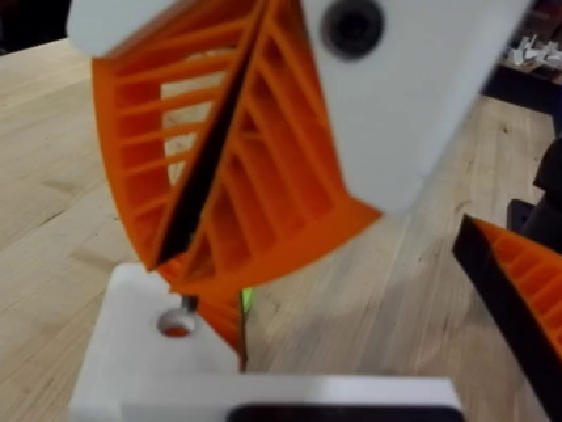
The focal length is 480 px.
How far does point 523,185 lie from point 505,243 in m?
0.498

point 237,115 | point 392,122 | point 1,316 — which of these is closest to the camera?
point 392,122

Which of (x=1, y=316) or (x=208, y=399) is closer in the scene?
(x=208, y=399)

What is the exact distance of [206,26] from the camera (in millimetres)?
121

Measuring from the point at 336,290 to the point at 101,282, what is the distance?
194mm

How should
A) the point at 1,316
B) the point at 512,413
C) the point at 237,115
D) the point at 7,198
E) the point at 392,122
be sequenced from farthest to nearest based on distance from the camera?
the point at 7,198 > the point at 512,413 > the point at 1,316 > the point at 237,115 > the point at 392,122

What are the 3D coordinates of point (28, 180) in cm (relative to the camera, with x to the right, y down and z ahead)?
(-24.5, -3.0, 44.3)

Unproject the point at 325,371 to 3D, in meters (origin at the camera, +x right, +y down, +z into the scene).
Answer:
(0.031, 0.114, 0.345)

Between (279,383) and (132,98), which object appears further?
(132,98)

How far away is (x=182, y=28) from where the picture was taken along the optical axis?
0.120 metres

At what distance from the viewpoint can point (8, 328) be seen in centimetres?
31.1

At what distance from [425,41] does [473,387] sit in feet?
1.105

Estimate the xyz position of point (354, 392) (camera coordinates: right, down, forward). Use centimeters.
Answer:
(1.5, 3.8, 10.3)

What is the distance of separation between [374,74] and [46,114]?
1.800 ft

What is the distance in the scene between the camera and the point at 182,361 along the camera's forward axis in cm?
13.4

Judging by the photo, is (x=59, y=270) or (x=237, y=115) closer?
(x=237, y=115)

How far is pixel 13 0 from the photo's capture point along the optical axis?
1.466 metres

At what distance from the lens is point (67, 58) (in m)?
0.697

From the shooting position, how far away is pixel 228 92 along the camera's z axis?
122 millimetres

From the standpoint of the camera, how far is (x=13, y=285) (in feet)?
1.119

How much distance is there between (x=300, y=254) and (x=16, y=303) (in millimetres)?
290

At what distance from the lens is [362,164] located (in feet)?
0.339

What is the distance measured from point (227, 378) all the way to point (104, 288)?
0.282m
